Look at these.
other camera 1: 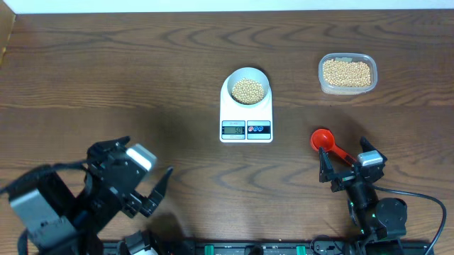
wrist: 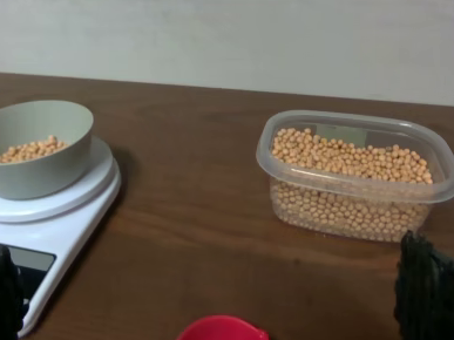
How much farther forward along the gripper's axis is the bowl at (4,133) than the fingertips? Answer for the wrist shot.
28.1 cm
